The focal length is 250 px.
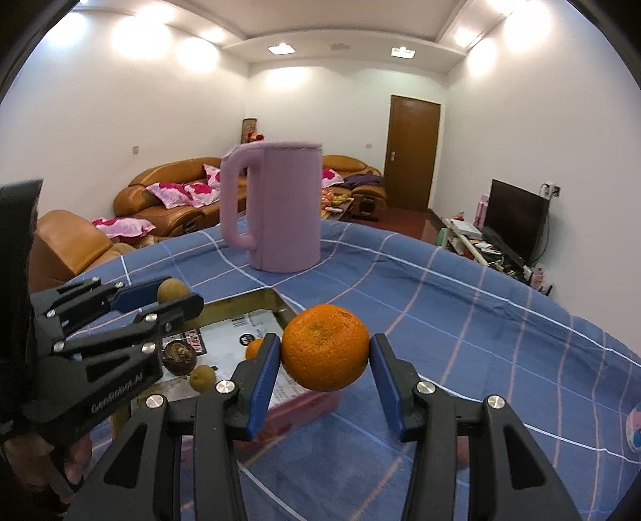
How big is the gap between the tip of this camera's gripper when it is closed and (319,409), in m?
0.092

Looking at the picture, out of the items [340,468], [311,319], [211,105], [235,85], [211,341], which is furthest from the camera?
[235,85]

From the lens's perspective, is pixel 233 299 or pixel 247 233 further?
pixel 247 233

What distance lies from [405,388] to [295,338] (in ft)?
0.187

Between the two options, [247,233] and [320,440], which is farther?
[247,233]

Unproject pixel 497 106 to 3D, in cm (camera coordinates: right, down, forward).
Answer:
(173.5, -168.6, 153.3)

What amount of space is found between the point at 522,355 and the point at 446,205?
11.932 ft

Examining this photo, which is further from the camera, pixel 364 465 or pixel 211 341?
pixel 211 341

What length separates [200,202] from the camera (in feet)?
7.094

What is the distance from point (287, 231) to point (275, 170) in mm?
100

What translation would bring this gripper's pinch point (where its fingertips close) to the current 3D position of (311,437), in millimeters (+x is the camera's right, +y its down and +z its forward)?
(-11, 98, 43)

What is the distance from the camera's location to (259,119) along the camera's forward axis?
3.770 meters

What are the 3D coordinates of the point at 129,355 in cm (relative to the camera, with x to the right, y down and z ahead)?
(-8.9, 3.7, 8.3)

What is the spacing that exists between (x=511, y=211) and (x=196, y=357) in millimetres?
1922

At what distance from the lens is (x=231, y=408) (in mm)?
68

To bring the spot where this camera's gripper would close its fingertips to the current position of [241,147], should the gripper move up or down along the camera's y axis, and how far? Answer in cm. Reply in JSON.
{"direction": "up", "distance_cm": 21.3}

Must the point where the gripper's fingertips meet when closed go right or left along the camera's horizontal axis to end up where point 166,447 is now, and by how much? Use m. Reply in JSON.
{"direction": "left", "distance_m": 0.048}

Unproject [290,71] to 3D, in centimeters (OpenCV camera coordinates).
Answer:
(-58.4, -365.4, 326.2)

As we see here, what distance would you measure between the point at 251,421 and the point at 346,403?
0.539 ft

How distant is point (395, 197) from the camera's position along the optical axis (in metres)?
4.098

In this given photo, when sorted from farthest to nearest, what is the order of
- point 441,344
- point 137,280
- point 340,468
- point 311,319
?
point 137,280
point 441,344
point 340,468
point 311,319

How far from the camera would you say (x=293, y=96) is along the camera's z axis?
3499 millimetres

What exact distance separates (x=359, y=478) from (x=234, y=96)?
478.7cm

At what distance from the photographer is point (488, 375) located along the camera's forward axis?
225mm

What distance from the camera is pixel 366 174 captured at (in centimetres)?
336.8

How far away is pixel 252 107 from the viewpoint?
3.673m

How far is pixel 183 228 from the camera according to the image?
5.834ft
